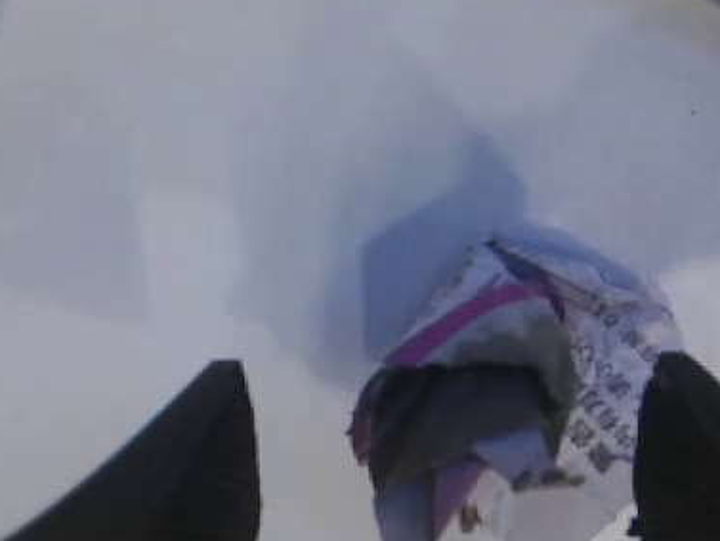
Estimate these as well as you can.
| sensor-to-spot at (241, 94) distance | 12.8 cm |
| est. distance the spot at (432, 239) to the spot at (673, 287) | 3.7 cm |
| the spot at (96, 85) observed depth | 12.9 cm |
